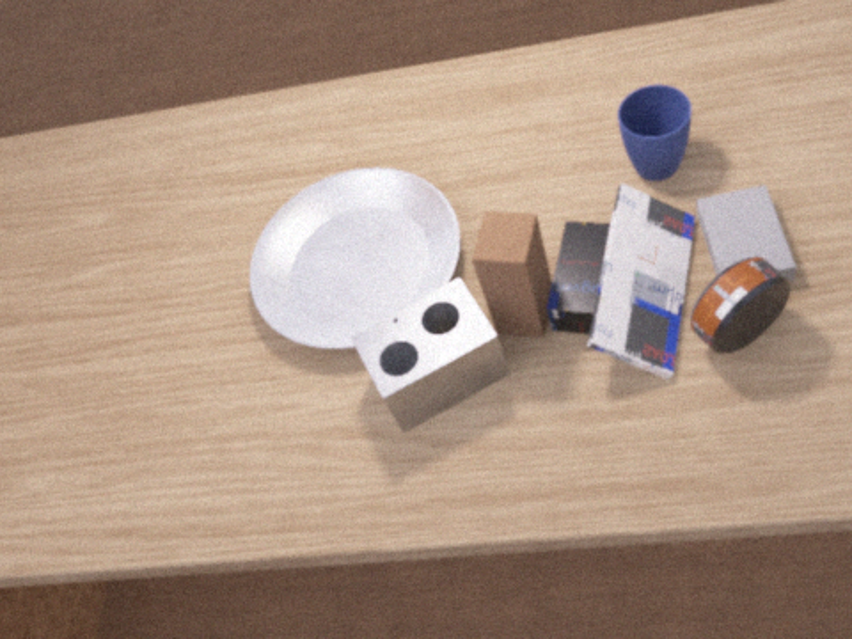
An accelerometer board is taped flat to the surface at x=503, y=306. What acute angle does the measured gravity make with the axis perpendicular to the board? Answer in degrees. ~90°
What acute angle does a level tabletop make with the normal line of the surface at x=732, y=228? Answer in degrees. ~90°
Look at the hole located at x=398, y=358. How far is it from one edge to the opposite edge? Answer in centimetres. ~4 cm
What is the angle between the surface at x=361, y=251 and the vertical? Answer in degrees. ~90°
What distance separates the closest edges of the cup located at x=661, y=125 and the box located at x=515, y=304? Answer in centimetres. ~14 cm
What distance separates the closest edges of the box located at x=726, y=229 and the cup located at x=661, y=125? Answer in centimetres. ~5 cm
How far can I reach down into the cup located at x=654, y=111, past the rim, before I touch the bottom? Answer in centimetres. ~7 cm
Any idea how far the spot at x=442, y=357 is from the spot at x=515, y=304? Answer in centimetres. ~8 cm
